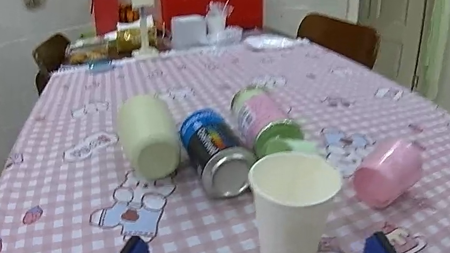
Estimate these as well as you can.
Raising the minimum range of a depth filter until one of the white paper cup at x=294, y=209 or the pink-and-green jar at x=266, y=120 is dropped, which goes first? Answer: the white paper cup
Seen from the camera, does reaching the blue can at x=218, y=155 from its right put the hand between the pink cup at x=389, y=171 and the blue can at x=218, y=155? Answer: yes
If a sheet slid horizontally across the camera's lens and covered the pink cup at x=389, y=171 before the blue can at x=218, y=155, which side did it come in from, left or right? Answer: right
After mirroring the image left-to-right, would the pink-and-green jar at x=266, y=120 sit to the right or left of the cream cup at x=148, y=142? Answer: left
Cutting away the image from the top down, is the blue can at x=218, y=155 gone before the white paper cup at x=294, y=209? Answer: yes
If the arm picks up objects in order from the right of the image to the left, which does it grab first, the pink-and-green jar at x=266, y=120 or the cream cup at x=148, y=142? Answer: the pink-and-green jar
